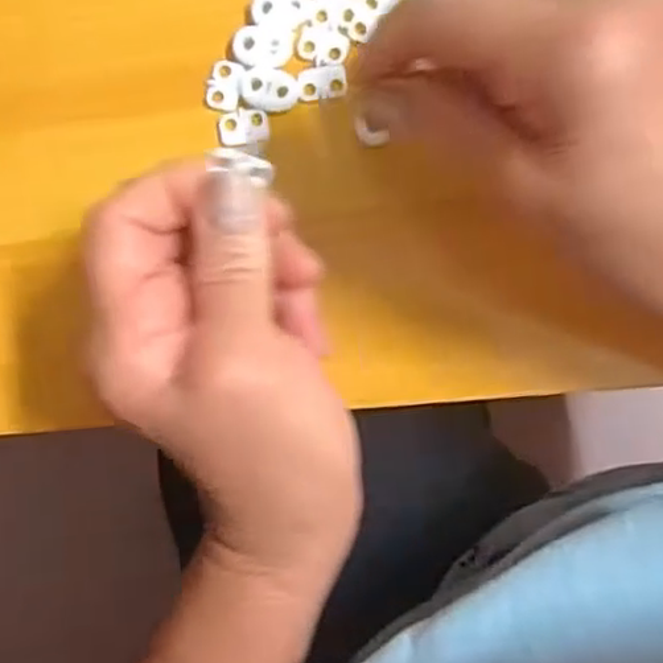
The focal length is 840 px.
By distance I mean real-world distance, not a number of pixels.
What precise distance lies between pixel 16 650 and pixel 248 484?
0.728m

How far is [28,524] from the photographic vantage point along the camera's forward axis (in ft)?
2.792

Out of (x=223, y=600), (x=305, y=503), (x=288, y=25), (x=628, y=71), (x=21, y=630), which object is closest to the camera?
(x=628, y=71)

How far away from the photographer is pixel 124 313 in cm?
23.5

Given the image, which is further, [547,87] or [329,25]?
[329,25]

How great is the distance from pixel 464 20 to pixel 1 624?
31.83 inches

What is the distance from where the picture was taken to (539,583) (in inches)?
10.75

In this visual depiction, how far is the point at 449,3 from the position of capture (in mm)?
227

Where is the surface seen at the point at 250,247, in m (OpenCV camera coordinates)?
(-0.025, -0.025, 0.247)

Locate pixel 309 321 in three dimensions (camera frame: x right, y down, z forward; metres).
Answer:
(-0.008, -0.003, 0.286)

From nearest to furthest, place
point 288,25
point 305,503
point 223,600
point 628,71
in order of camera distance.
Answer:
point 628,71
point 305,503
point 223,600
point 288,25

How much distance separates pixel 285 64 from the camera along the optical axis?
0.317m

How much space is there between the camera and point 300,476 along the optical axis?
0.775 ft

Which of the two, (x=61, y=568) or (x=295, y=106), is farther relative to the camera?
(x=61, y=568)

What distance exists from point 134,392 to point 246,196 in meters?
0.068

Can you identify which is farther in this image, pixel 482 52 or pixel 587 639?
pixel 587 639

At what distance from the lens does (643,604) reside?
0.266 m

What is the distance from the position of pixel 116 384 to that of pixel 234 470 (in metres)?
0.041

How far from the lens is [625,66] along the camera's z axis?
20.8cm

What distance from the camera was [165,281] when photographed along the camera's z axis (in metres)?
0.245

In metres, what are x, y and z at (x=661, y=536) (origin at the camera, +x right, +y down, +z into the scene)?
(0.102, 0.064, 0.271)

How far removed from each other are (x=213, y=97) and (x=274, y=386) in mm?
140
